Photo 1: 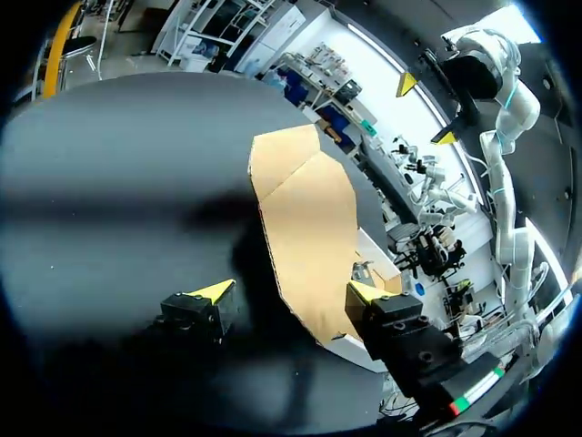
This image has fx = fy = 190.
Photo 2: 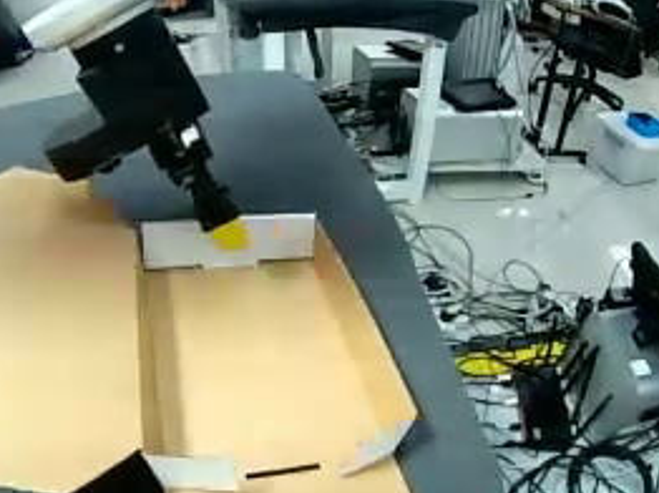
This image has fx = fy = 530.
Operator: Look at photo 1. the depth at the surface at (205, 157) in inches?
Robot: Looks like 8.8 inches.
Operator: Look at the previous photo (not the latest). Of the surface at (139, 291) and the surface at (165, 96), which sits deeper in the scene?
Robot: It would be the surface at (165, 96).
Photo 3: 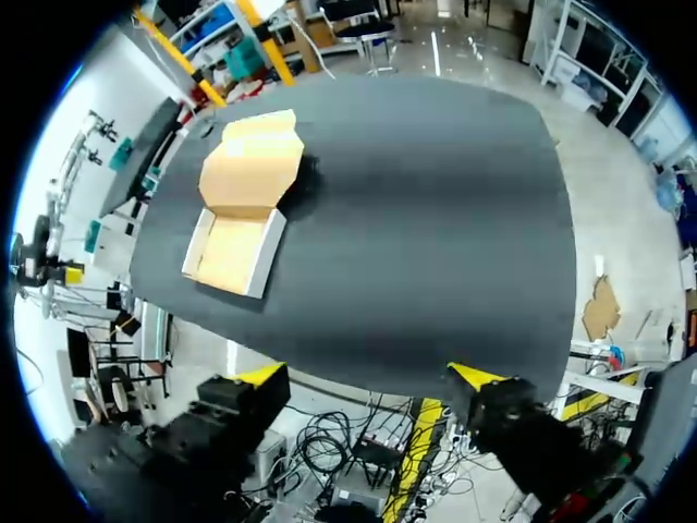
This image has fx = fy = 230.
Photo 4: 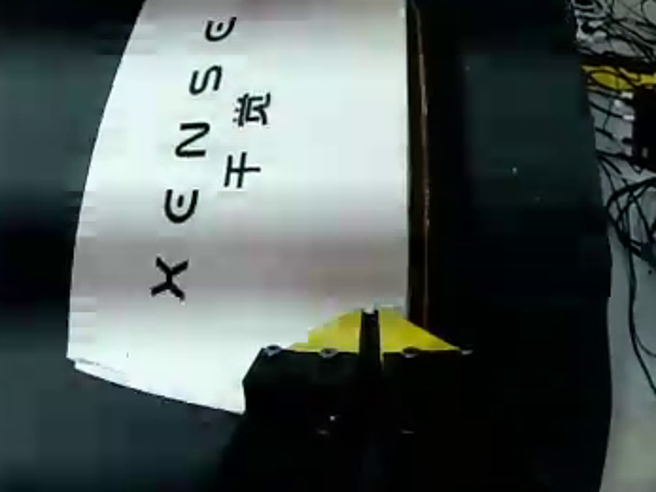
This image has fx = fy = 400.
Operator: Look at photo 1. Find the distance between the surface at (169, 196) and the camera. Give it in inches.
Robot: The depth is 6.3 inches.
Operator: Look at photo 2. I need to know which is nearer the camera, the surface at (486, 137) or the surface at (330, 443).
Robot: The surface at (330, 443), it seems.
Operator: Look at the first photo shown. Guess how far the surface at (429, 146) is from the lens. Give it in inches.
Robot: Maybe 148.7 inches.
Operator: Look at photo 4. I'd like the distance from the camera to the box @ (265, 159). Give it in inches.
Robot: Looks like 5.3 inches.
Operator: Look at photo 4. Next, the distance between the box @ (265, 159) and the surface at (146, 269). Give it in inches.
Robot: Straight line: 2.5 inches.
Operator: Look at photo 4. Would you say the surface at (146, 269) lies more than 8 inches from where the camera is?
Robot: no
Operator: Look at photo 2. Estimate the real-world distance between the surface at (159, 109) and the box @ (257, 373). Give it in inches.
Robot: The distance is about 7.1 inches.
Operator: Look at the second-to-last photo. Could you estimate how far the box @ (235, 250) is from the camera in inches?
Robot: Roughly 14.9 inches from the viewpoint.
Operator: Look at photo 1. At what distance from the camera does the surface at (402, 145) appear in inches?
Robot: It's 72.9 inches away.
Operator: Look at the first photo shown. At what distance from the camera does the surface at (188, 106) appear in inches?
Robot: Close to 10.1 inches.
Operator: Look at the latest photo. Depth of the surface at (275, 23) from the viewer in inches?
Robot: It's roughly 5.8 inches from the lens.
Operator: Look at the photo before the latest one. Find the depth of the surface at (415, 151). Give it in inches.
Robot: Close to 14.1 inches.
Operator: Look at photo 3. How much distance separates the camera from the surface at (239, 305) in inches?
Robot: Close to 14.1 inches.
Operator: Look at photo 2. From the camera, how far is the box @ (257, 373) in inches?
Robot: I'd estimate 13.4 inches.
